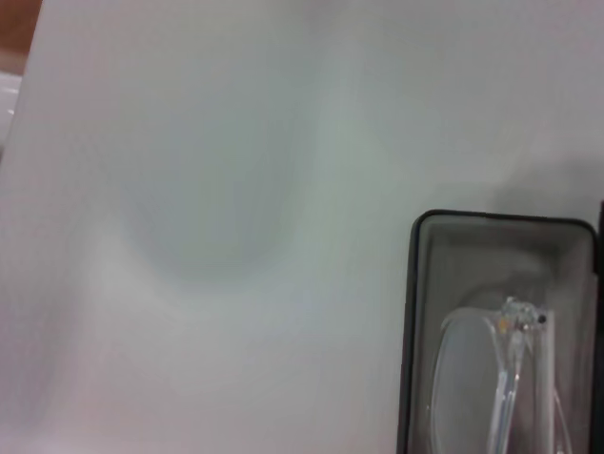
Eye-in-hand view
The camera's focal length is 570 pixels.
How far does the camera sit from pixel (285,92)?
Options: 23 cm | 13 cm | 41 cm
23 cm
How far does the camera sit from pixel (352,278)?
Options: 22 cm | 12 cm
22 cm
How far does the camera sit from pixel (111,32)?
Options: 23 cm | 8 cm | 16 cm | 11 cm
23 cm
